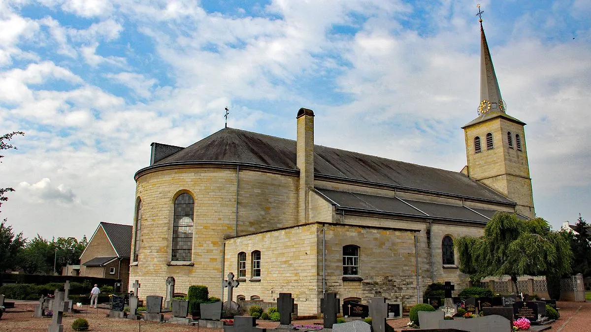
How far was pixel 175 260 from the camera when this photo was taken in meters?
25.7

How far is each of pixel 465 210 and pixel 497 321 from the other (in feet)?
79.4

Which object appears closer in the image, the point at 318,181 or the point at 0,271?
the point at 318,181

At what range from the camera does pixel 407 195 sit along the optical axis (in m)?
32.6

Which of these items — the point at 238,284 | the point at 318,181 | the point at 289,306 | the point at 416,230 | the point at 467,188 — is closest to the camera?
the point at 289,306

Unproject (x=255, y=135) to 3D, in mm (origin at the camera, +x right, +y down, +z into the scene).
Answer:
(-2669, -2089, 31891)

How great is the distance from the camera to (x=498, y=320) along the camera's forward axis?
436 inches

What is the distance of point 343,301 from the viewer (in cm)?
2031

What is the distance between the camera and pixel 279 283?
21547 millimetres

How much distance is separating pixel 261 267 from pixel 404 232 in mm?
7244

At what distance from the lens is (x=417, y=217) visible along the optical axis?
2791 cm

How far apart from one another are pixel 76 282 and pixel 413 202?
83.2ft

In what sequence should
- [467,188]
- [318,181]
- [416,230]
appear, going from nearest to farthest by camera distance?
[416,230]
[318,181]
[467,188]

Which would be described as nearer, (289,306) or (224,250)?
(289,306)

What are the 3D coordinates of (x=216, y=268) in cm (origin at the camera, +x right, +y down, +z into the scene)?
(-415, 544, 2505)

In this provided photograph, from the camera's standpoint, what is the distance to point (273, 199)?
2677 centimetres

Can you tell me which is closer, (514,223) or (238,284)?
(238,284)

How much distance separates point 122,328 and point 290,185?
13494 millimetres

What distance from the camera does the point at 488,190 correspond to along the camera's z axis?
4138 centimetres

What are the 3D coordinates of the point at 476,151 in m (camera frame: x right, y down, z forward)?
(17.14, -1.40, 44.75)

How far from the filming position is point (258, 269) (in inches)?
926

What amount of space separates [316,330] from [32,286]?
27.4 meters

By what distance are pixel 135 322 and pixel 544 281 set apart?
25.0 meters
